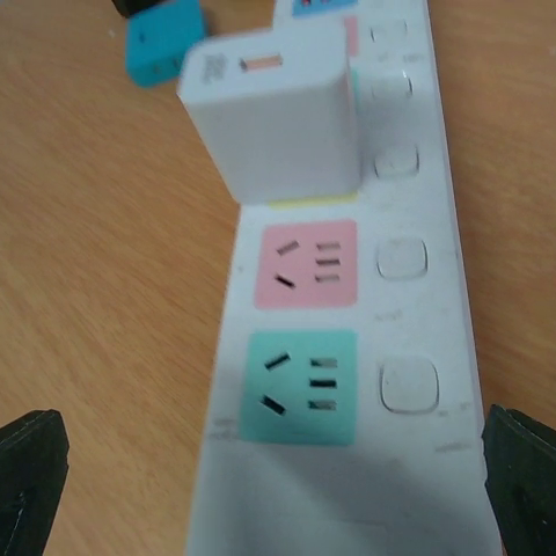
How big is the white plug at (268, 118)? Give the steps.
Actual size ≈ 5.6 cm
Opposite edges: (258, 31), (278, 199)
Size in pixels = √((278 − 258)² + (199 − 31)²) = 169 px
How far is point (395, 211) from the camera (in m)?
0.155
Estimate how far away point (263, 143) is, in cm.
14.4
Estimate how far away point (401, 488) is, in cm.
11.2
